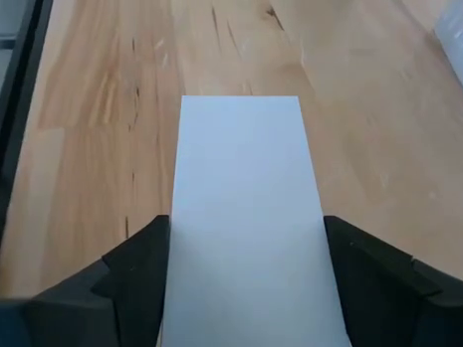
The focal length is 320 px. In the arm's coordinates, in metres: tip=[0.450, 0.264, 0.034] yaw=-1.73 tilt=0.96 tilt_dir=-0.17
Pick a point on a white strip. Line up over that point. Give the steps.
White strip: pixel (253, 307)
Going straight down, the gripper lands at: (251, 233)
Offset right in the picture ~ -0.003 m
Offset up in the picture ~ -0.027 m
Picture right, in the arm's axes = (cos(yaw), sin(yaw)) = (cos(-1.73), sin(-1.73)) = (-0.159, -0.987)
Picture up, in the arm's axes = (-sin(yaw), cos(yaw)) = (0.987, -0.159)
Move = offset right * picture right + offset up * picture up = -0.003 * (-0.159, -0.987) + (-0.027) * (0.987, -0.159) = (-0.026, 0.007) m
New position = tip + move = (0.450, 0.264) + (-0.026, 0.007) = (0.424, 0.271) m
Length of the move = sqrt((-0.026)**2 + 0.007**2) = 0.027 m
Lined up before the move (within 0.02 m)? 0.027 >= 0.02, so no
